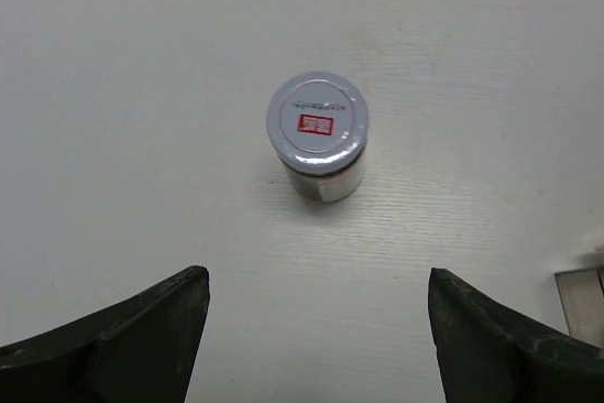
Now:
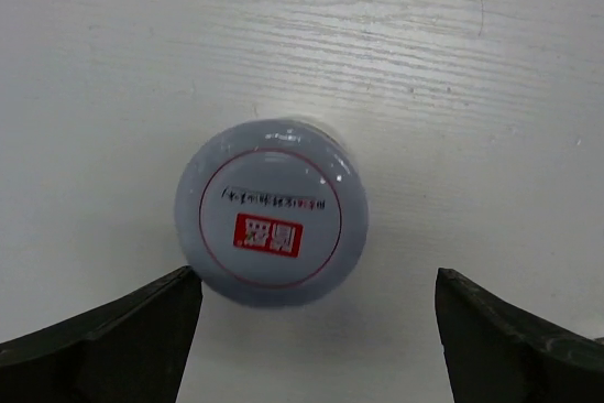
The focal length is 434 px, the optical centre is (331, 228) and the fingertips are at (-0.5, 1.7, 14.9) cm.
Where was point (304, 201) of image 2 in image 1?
[334, 106]
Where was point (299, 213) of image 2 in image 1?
[331, 112]
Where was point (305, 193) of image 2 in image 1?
[335, 102]
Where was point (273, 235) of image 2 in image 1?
[318, 124]
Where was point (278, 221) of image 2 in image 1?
[321, 117]
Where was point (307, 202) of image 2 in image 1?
[336, 107]
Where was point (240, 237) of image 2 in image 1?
[301, 125]
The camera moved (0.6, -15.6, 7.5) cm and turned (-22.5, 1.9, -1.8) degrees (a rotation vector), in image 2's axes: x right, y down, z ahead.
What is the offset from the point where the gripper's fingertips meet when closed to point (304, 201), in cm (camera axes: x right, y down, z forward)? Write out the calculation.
Match in image 1: (334, 106)
Lens distortion: small
With the camera's turn undone = (334, 106) rotated by (22.5, -1.9, 1.8) degrees = (326, -114)
Shift in y = -114 - 201 = -315 px
Pixels from centre = -114 - 228 = -342 px
Depth = (focal length * move down - pixels from centre * move ahead) / shift = (434 * (-15.6) - (-342) * 7.5) / (-315) = (-6770.4 - (-2565)) / (-315) = -4205.4 / (-315) = 13.4 cm
Right of the camera = (x - centre x) * depth / focal length = (304 - 331) * 13.4 / 434 = -0.8 cm
Down from the camera = (y - centre y) * depth / focal length = (201 - 228) * 13.4 / 434 = -0.8 cm
From the fingertips = (right, down, depth) - fingertips = (-0.8, -0.8, 13.4) - (-0.5, 1.7, 14.9) = (-0.3, -2.5, -1.5) cm
Would closing now pinch that exact spot? no
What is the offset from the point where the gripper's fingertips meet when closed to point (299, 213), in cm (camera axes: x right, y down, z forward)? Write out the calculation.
Match in image 1: (331, 112)
Lens distortion: small
With the camera's turn undone = (331, 112) rotated by (22.5, -1.9, 1.8) degrees = (322, -105)
Shift in y = -105 - 213 = -318 px
Pixels from centre = -105 - 228 = -333 px
Depth = (focal length * move down - pixels from centre * move ahead) / shift = (434 * (-15.6) - (-333) * 7.5) / (-318) = (-6770.4 - (-2497.5)) / (-318) = -4272.9 / (-318) = 13.4 cm
Right of the camera = (x - centre x) * depth / focal length = (299 - 331) * 13.4 / 434 = -1.0 cm
Down from the camera = (y - centre y) * depth / focal length = (213 - 228) * 13.4 / 434 = -0.5 cm
From the fingertips = (right, down, depth) - fingertips = (-1.0, -0.5, 13.4) - (-0.5, 1.7, 14.9) = (-0.5, -2.2, -1.5) cm
Would closing now pinch that exact spot? no
